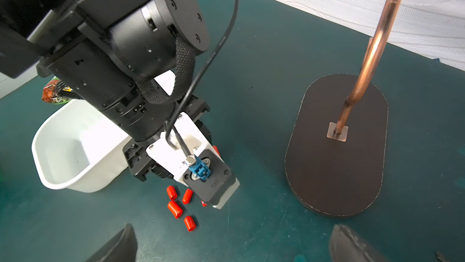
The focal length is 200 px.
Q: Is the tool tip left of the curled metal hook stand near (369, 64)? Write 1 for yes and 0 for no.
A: 1
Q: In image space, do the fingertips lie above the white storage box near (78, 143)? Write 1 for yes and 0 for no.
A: 0
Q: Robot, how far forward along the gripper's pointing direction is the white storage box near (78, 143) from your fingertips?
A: ~29.1 centimetres
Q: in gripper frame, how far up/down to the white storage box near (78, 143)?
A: Down by 12.9 centimetres
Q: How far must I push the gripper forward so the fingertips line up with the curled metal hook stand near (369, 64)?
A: ~10.9 centimetres
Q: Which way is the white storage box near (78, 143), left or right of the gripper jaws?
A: Left
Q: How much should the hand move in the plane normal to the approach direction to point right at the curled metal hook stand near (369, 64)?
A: Right by 11.3 centimetres / up by 5.4 centimetres
